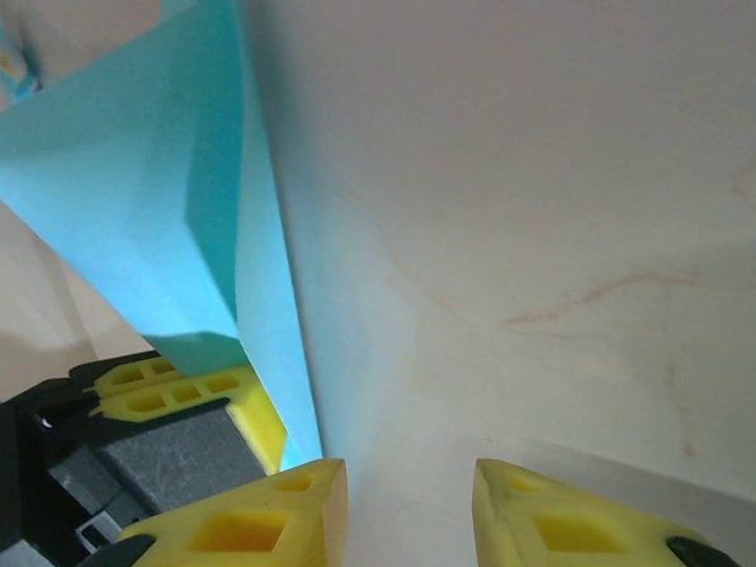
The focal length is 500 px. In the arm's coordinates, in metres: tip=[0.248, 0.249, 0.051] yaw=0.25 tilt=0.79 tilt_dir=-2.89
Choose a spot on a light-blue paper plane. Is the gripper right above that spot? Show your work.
Light-blue paper plane: at (136, 161)
Going straight down, the gripper lands at: (530, 391)
Gap right in the image ≈ -0.106 m
Gap up in the image ≈ 0.046 m
Image right, in the arm's axes = (cos(yaw), sin(yaw)) = (cos(0.25), sin(0.25)) = (0.969, 0.247)
Image up, in the arm's axes = (-sin(yaw), cos(yaw)) = (-0.247, 0.969)
Move = gap right · image right + gap up · image up = -0.106 · (0.969, 0.247) + 0.046 · (-0.247, 0.969) = (-0.114, 0.018) m
Goal = tip + move = (0.248, 0.249) + (-0.114, 0.018) = (0.134, 0.267) m
Distance to move = √((-0.114)² + 0.018²) = 0.115 m
Lined up (within 0.02 m)? 0.115 ≥ 0.02, so no
